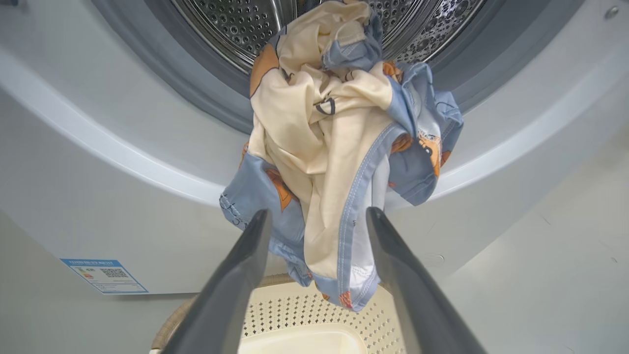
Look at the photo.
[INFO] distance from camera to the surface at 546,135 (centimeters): 19.2
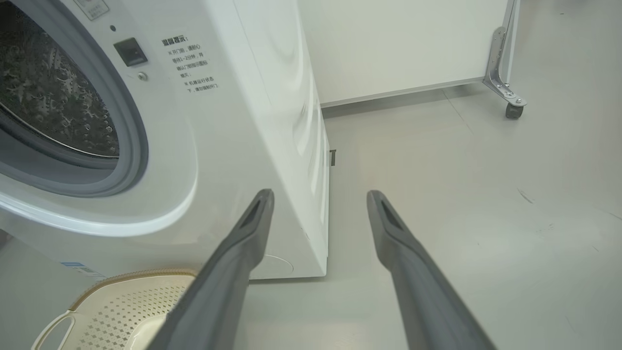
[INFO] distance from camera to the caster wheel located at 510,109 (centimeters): 66.5
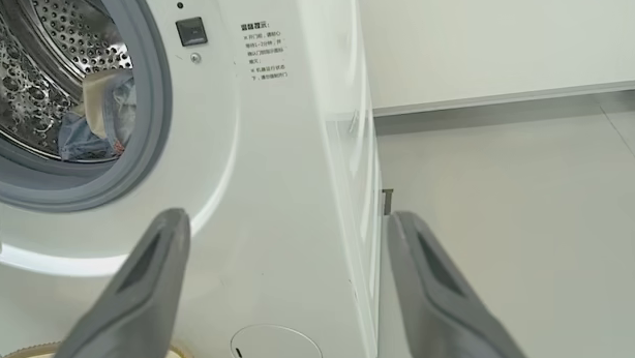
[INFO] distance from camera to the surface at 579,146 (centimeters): 93.7
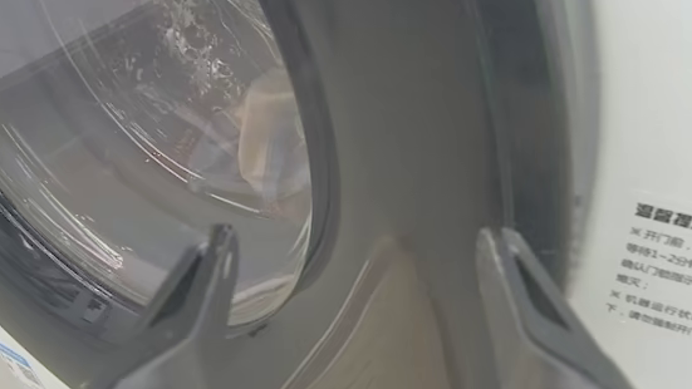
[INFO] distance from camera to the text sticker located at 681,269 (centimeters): 15.8
